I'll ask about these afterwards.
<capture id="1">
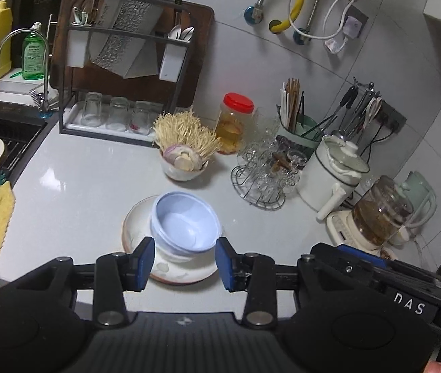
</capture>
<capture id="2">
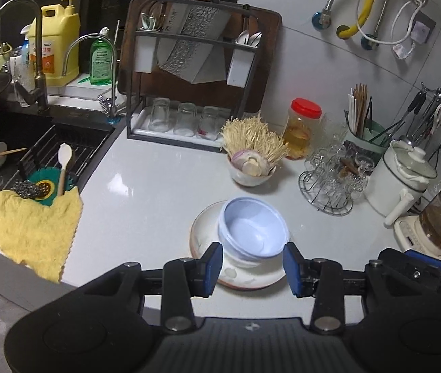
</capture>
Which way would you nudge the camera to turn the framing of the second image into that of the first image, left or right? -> right
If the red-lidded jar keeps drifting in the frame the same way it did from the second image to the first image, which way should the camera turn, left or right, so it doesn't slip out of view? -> left
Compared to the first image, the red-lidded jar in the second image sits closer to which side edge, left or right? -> right
